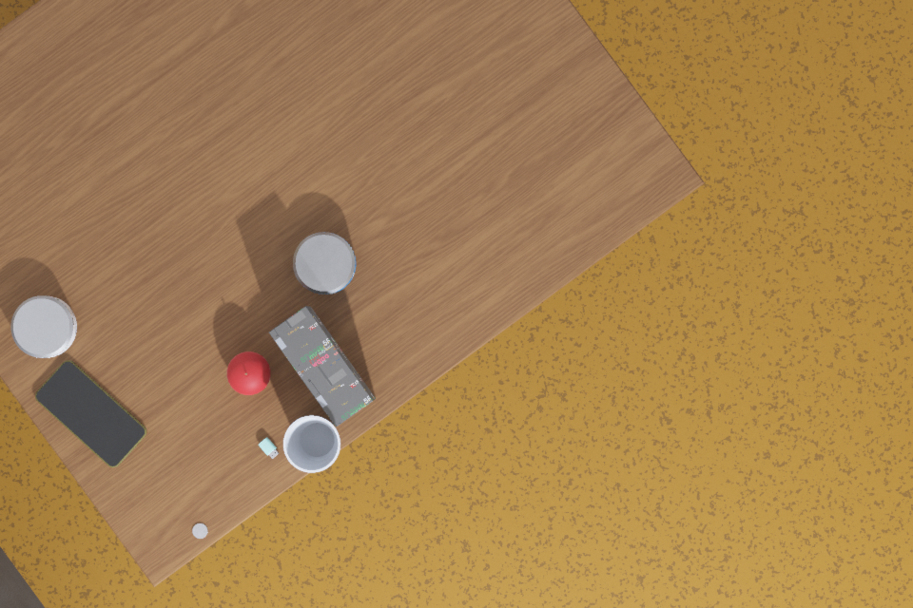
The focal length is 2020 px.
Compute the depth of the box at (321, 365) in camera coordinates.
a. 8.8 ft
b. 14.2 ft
a
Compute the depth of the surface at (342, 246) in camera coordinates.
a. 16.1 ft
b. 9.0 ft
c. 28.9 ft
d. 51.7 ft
b
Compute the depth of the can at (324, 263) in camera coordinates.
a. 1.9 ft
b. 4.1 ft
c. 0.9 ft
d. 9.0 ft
d
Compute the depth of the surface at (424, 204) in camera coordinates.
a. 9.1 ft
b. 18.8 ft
a
